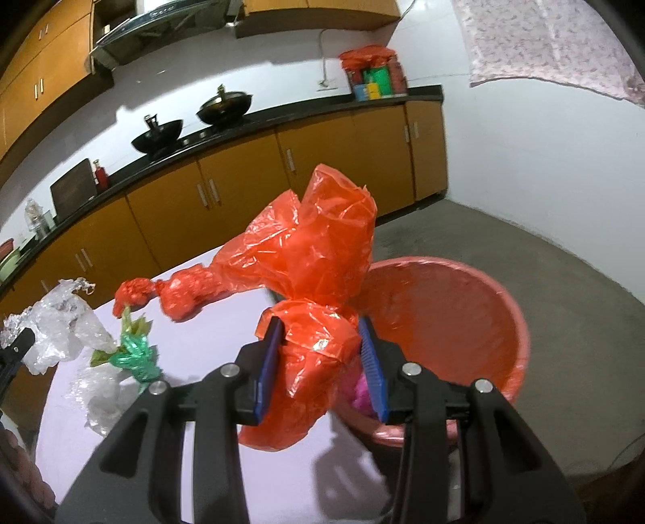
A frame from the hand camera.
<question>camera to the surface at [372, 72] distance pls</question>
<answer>134.7 centimeters, roughly.</answer>
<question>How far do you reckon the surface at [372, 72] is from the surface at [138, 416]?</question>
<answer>I'd say 195.4 centimeters.</answer>
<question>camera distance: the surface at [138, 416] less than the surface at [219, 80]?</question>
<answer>Yep.</answer>
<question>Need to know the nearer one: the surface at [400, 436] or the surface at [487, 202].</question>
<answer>The nearer one is the surface at [400, 436].</answer>
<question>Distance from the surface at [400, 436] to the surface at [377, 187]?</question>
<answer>The distance is about 135.9 centimeters.</answer>
